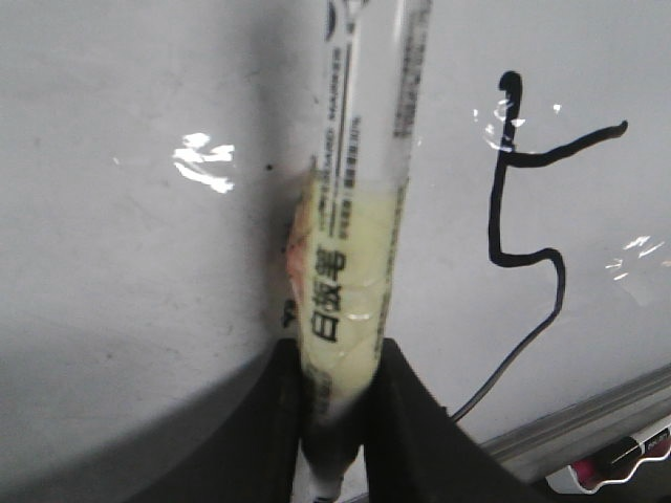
farther from viewpoint the spot at pixel 481,135 vs the spot at pixel 58,202	The spot at pixel 481,135.
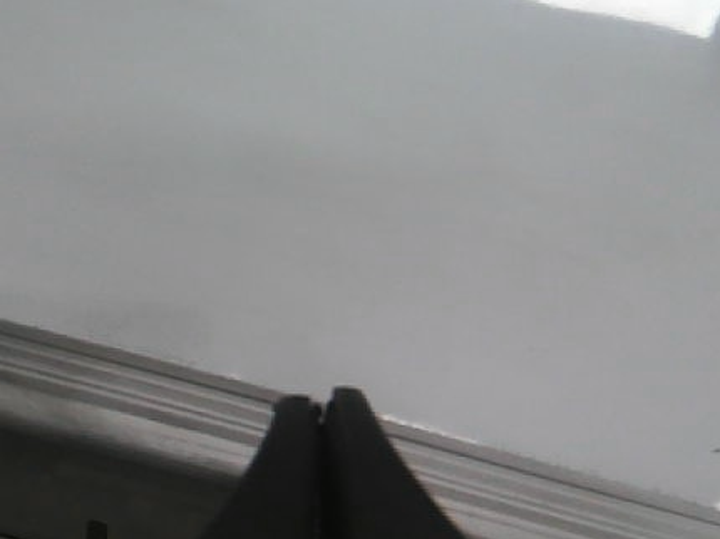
farther from viewpoint the spot at pixel 528,131 vs the spot at pixel 149,292	The spot at pixel 528,131.
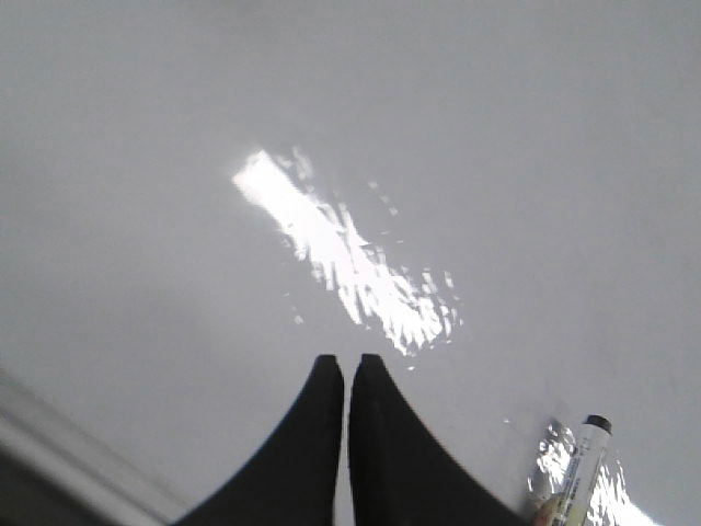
farther from viewpoint the spot at pixel 115,308 vs the spot at pixel 357,350	The spot at pixel 357,350.
